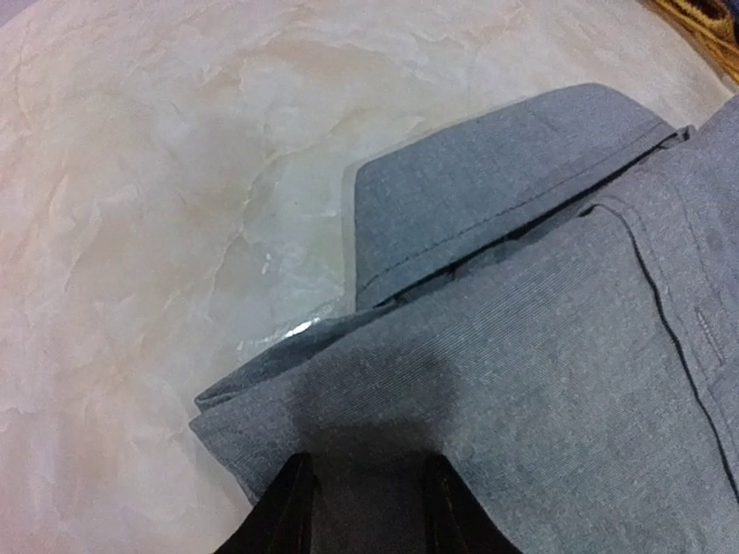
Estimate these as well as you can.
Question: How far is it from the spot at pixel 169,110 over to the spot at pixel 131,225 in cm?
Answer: approximately 5.2cm

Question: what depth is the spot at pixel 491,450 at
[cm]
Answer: approximately 8.8cm

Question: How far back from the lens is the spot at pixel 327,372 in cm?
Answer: approximately 9.0cm

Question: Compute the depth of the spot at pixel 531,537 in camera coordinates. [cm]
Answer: approximately 8.5cm

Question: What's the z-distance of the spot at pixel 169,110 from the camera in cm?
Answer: approximately 13.7cm

